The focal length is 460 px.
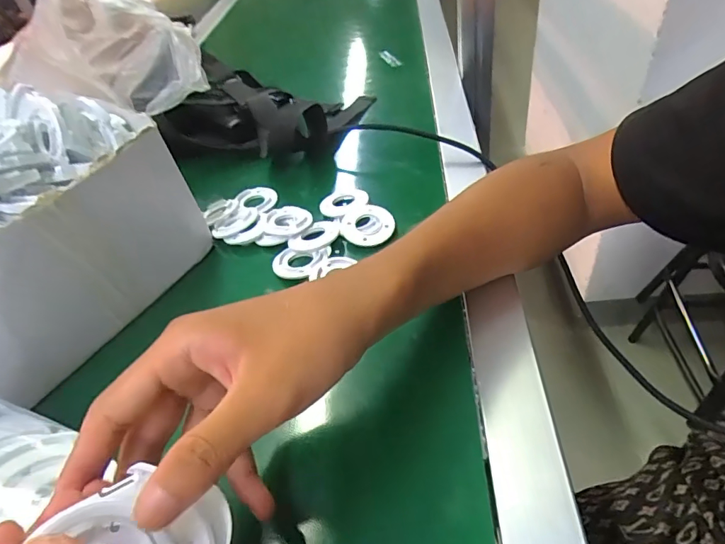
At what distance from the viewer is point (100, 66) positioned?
498 mm

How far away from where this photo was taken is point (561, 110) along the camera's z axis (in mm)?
1315

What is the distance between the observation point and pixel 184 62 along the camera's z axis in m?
0.440

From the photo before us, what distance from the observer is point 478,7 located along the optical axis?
533 mm

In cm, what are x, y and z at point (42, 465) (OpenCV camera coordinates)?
(-16.2, 9.8, 24.2)

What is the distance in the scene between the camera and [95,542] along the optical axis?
16.4 centimetres

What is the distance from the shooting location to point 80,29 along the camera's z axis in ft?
1.440

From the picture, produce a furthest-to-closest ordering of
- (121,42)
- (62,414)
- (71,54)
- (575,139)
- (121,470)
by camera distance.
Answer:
(575,139) > (121,42) > (71,54) > (62,414) > (121,470)

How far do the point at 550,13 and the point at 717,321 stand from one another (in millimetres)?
992

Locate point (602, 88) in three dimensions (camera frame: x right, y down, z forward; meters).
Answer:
(0.703, -0.538, 1.295)

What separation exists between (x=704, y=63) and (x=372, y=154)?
559mm

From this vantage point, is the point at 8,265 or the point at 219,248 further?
the point at 219,248

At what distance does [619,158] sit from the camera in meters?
0.287

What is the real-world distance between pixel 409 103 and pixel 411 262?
427 mm

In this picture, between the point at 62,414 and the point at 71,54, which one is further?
the point at 71,54

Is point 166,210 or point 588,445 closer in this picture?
point 166,210

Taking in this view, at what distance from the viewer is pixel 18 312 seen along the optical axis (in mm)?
282

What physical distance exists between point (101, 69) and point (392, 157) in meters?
0.326

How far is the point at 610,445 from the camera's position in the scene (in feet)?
3.882

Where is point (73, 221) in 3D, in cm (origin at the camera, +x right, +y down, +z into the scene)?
(-17.5, -3.1, 28.7)

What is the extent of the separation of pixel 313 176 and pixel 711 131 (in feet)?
1.258

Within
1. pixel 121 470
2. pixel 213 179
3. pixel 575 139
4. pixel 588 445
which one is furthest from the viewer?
pixel 575 139

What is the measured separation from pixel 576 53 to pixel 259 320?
1.458 meters
